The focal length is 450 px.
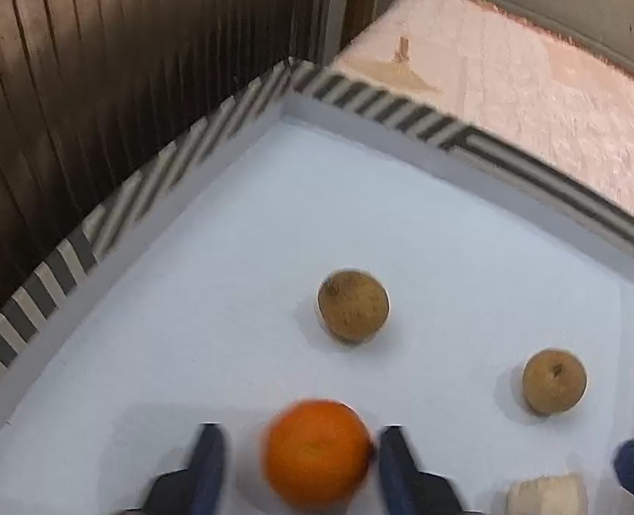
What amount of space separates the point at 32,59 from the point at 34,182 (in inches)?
3.26

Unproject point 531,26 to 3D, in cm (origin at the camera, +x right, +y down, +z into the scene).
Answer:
(27.9, -31.4, 49.1)

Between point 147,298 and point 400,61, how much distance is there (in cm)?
27.2

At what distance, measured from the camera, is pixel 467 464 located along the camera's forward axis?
0.447 feet

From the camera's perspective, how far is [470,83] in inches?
12.84

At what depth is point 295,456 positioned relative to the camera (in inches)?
4.27

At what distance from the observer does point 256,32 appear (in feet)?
1.559

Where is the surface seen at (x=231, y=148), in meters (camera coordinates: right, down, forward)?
(-0.040, -0.053, 0.208)

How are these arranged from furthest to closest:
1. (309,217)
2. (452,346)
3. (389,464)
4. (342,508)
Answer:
(309,217) → (452,346) → (342,508) → (389,464)

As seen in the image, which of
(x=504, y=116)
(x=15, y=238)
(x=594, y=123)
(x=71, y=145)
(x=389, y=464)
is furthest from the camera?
(x=594, y=123)

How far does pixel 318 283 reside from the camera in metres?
0.177

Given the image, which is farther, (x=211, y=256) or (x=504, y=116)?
(x=504, y=116)

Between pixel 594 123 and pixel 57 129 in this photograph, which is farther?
pixel 594 123

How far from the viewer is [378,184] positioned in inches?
8.63

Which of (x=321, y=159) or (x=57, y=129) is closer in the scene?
(x=321, y=159)

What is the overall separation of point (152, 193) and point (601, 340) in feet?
0.673

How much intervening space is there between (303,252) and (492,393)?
3.68 inches

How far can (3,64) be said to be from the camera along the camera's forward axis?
192 mm

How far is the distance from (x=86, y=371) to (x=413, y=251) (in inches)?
5.54

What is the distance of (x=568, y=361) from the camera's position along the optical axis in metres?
0.141

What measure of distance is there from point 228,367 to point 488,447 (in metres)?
0.096

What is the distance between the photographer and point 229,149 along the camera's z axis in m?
0.207

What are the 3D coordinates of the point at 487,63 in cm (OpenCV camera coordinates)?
(15.2, -18.0, 36.3)
